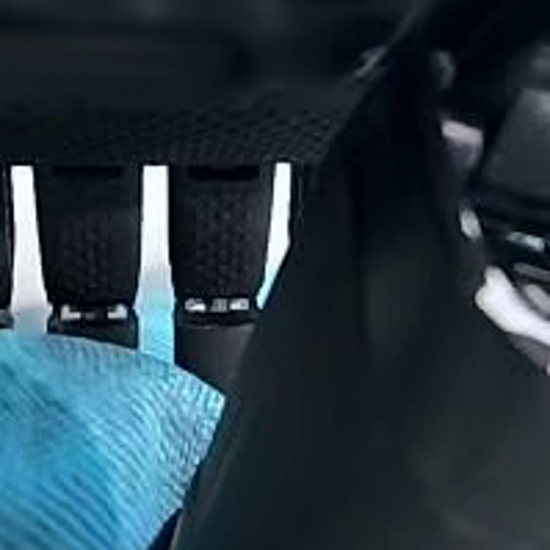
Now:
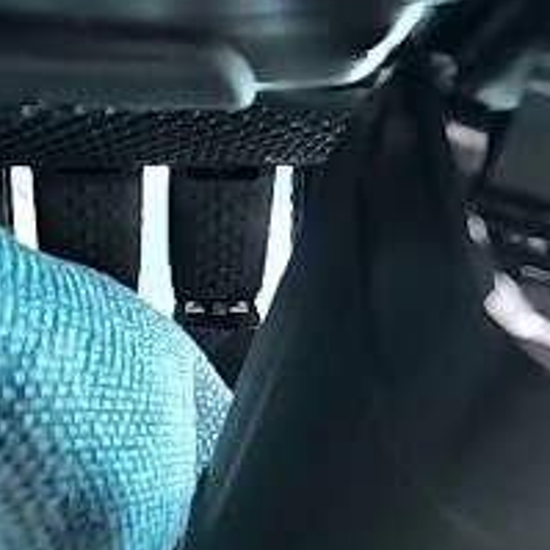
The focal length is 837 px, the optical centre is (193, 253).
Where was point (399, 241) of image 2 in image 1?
on the gripper
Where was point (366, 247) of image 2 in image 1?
on the gripper
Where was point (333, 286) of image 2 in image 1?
on the gripper
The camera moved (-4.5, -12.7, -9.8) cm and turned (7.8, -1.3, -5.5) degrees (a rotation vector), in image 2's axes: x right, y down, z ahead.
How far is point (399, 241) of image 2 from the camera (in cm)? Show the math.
Same point in image 1: it moves with the camera, so can't triangulate
Depth ≈ 6.1 cm
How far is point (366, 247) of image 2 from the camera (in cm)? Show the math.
Same point in image 1: it moves with the camera, so can't triangulate
Depth ≈ 6.3 cm
